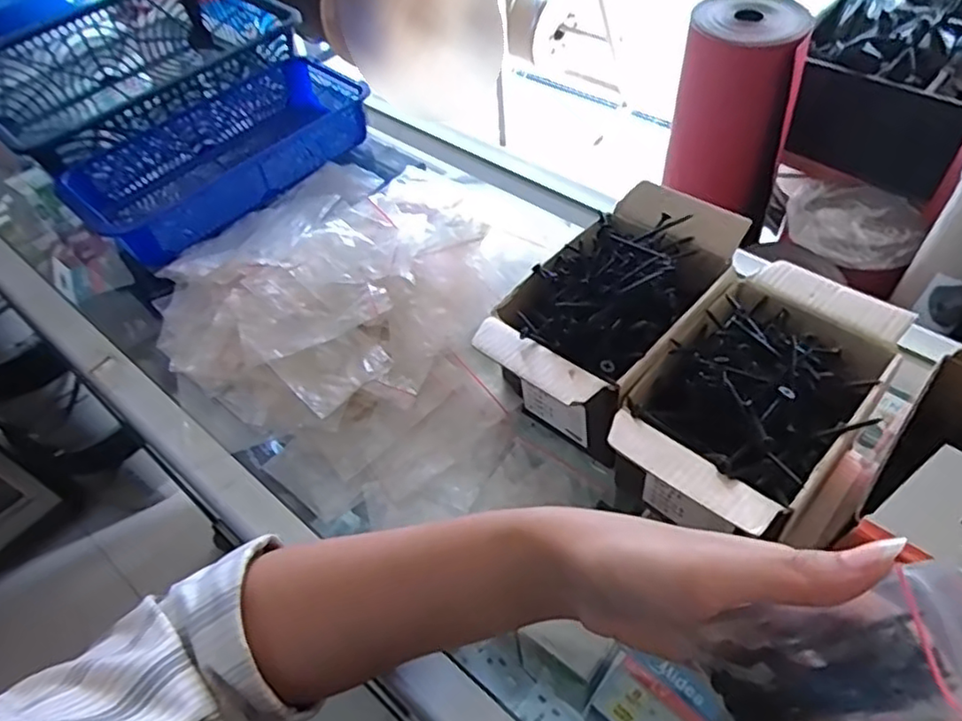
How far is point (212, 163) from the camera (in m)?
0.568
